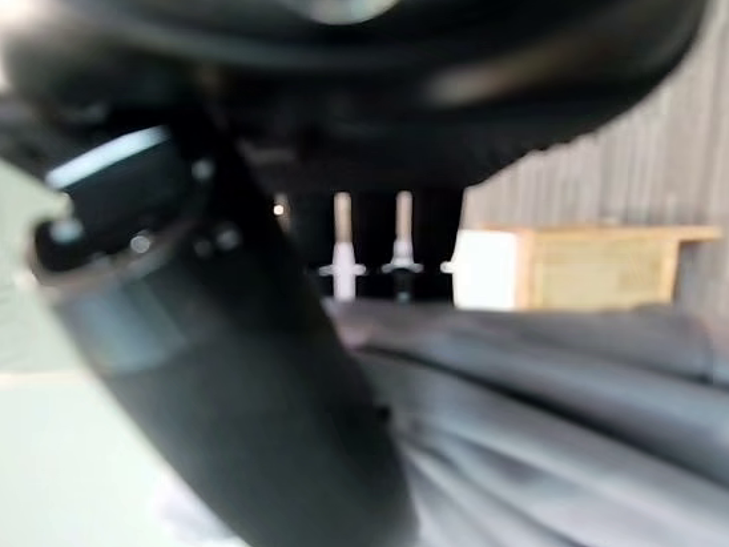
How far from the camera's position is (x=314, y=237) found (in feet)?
0.45

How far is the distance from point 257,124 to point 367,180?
1.21 inches

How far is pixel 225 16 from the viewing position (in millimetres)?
46

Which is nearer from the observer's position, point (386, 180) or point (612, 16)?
point (612, 16)

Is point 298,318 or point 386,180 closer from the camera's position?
point 298,318

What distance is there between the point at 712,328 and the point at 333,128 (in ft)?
0.28

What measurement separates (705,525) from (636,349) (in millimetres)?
34

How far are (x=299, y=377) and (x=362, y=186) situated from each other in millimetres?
48

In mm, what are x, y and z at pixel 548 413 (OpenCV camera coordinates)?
(38, 29, 82)

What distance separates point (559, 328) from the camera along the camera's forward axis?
0.09 meters

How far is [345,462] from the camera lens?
0.224 ft

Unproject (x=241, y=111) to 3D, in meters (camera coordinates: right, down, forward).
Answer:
(-0.018, -0.023, 0.059)

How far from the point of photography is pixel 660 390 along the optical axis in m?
0.08

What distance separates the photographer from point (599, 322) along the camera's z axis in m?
0.09

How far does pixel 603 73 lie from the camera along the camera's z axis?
0.06 metres

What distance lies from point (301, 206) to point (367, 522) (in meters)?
0.09

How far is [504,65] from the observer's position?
0.05 m

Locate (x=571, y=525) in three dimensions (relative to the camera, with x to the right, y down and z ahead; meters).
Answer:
(0.041, 0.049, 0.077)

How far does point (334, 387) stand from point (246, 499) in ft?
0.08

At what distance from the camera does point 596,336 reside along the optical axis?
0.280ft

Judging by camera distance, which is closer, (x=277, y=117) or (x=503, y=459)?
(x=277, y=117)
